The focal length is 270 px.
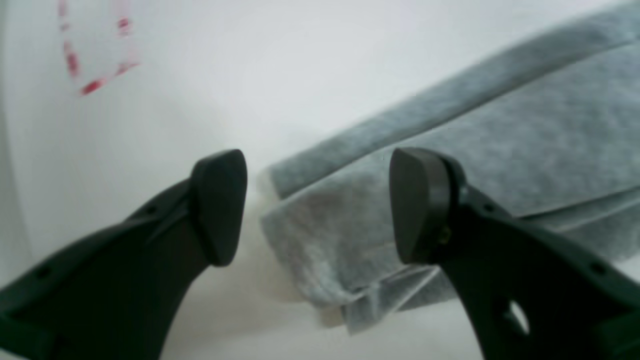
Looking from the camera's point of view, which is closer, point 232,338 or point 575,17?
point 575,17

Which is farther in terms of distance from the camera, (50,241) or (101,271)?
(50,241)

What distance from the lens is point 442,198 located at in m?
0.073

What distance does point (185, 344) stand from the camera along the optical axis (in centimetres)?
24.6

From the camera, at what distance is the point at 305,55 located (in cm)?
19.0

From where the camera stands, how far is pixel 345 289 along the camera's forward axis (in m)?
0.176

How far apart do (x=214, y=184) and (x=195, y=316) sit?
0.683 feet

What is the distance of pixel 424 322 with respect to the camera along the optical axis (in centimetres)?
17.3

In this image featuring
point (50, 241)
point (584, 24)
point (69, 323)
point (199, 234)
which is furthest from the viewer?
point (50, 241)

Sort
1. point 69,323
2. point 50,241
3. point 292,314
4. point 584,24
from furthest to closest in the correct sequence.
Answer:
1. point 50,241
2. point 292,314
3. point 584,24
4. point 69,323

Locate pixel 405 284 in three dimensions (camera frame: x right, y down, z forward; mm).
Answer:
(50, 64, 169)

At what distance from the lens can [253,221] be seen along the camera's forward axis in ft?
0.694

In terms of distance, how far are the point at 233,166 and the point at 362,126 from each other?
0.331 ft

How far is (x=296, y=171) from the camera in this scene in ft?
0.641

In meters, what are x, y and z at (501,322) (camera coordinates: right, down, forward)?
(0.044, 0.035, 0.067)

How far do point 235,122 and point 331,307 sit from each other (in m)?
0.155

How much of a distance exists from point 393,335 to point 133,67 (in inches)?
12.58

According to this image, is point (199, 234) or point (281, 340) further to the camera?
point (281, 340)

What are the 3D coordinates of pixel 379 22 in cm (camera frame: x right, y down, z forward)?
(3.4, -10.3, 17.3)

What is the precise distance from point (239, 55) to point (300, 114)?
0.237 ft

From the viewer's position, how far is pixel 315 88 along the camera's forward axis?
0.620ft

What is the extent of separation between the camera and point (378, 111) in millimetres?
173

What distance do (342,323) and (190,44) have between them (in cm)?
25.3
